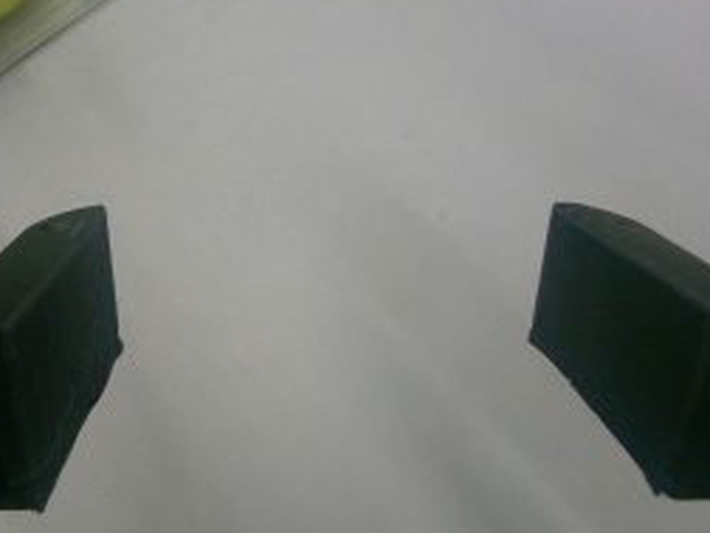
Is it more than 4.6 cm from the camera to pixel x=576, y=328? yes
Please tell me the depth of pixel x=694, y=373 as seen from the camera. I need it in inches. 3.0 in
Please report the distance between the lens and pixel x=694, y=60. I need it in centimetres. 21.2 cm
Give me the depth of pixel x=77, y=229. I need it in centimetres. 8.8 cm
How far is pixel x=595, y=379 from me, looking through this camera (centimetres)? 9.4 cm
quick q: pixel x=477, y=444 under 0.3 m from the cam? yes
